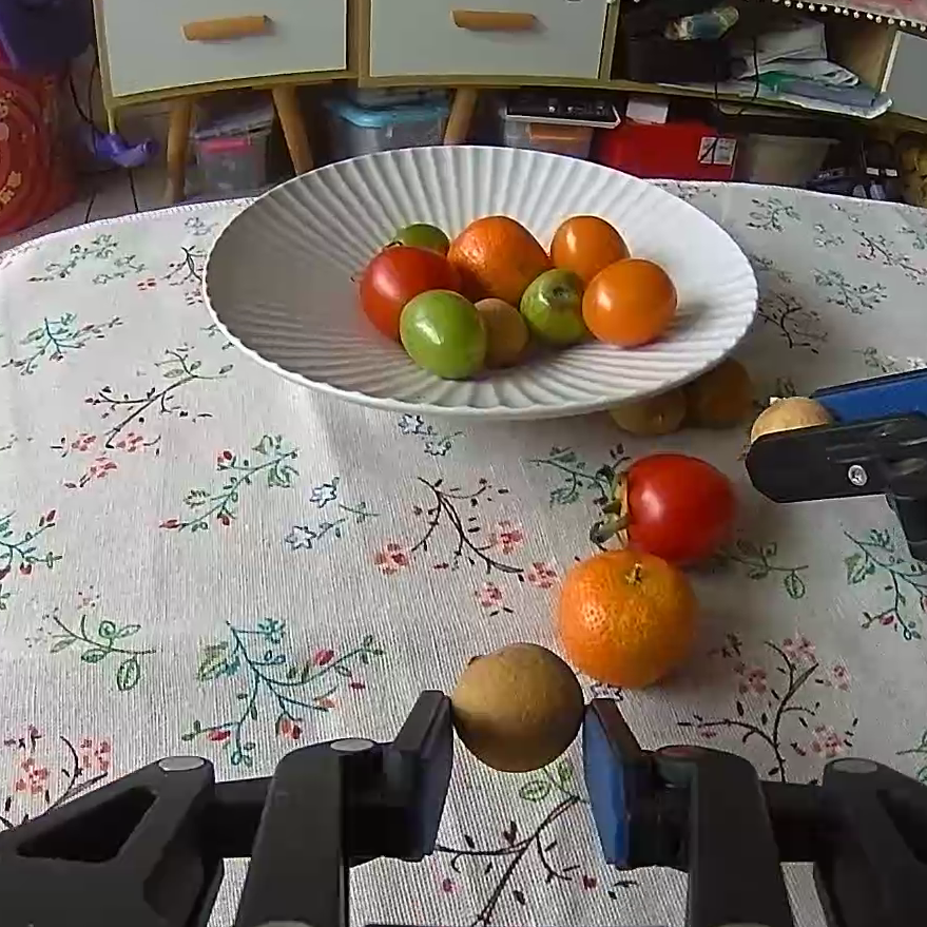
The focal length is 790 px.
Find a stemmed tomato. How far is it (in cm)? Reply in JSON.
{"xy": [675, 506], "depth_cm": 21.6}
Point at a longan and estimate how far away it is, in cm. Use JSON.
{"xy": [519, 707], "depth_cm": 14.2}
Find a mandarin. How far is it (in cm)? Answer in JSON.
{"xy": [624, 618], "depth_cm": 19.0}
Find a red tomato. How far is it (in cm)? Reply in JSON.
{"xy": [404, 284], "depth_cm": 26.8}
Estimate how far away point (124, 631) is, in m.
0.203
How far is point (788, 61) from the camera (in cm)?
111.2
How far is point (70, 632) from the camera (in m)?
0.202
